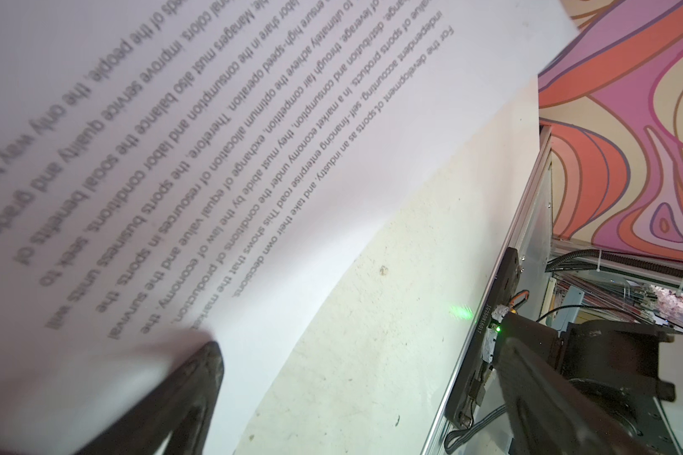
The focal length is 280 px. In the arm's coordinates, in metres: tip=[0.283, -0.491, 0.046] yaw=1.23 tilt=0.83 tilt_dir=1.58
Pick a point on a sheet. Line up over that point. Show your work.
Sheet: at (258, 105)
Going straight down, the gripper lands at: (292, 314)
Error right in the image: about -0.011 m
Error up in the image: about 0.079 m
Image right, in the arm's axes = (cos(yaw), sin(yaw)) = (cos(1.23), sin(1.23)) = (0.334, 0.942)
Image up, in the arm's axes = (-sin(yaw), cos(yaw)) = (-0.942, 0.334)
Move = error right * image right + error up * image up = -0.011 * (0.334, 0.942) + 0.079 * (-0.942, 0.334) = (-0.078, 0.016) m
Target = tip + move = (0.283, -0.491) + (-0.078, 0.016) = (0.205, -0.475) m
Distance to move = sqrt((-0.078)^2 + 0.016^2) = 0.080 m
Lined up to begin with (within 0.02 m)? 0.080 >= 0.02, so no
